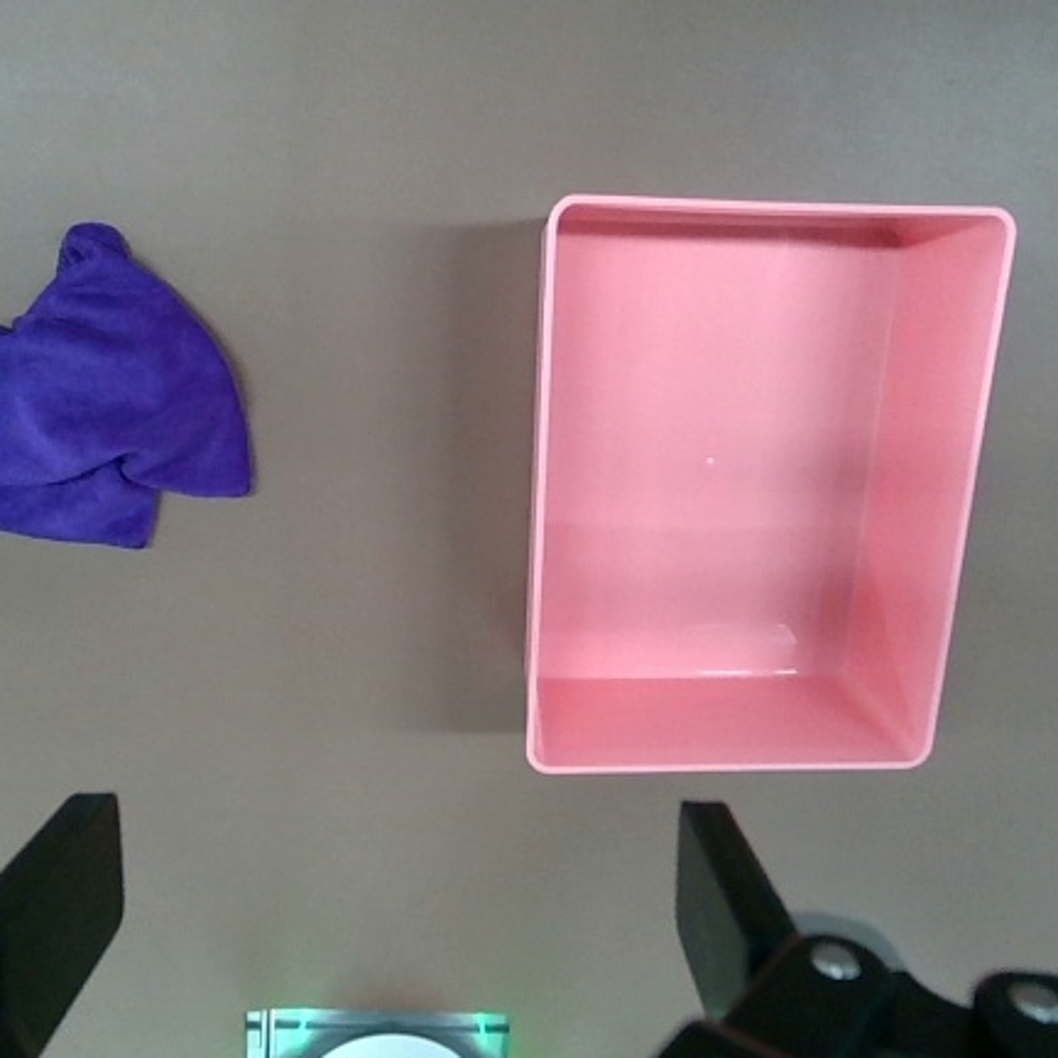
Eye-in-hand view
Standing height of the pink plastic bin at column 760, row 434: 3.4 in.
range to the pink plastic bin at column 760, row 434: 23.4 in.
